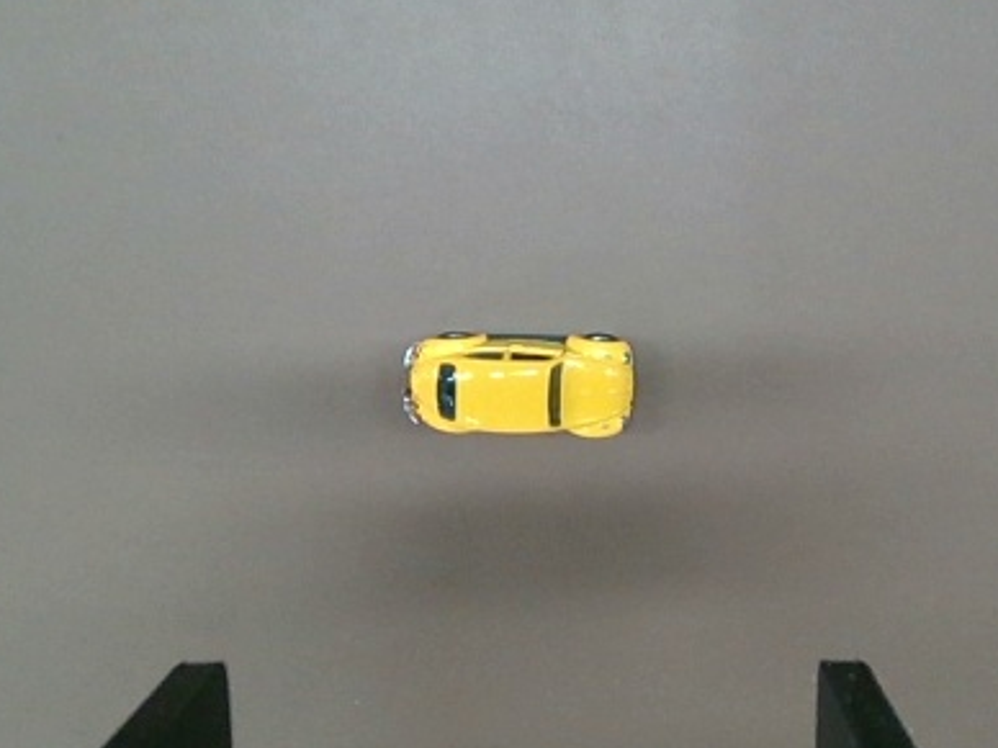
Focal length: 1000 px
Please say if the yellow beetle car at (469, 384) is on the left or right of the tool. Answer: left
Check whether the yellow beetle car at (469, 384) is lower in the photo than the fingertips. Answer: no
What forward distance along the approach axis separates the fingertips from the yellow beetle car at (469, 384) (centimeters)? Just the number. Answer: 29.2
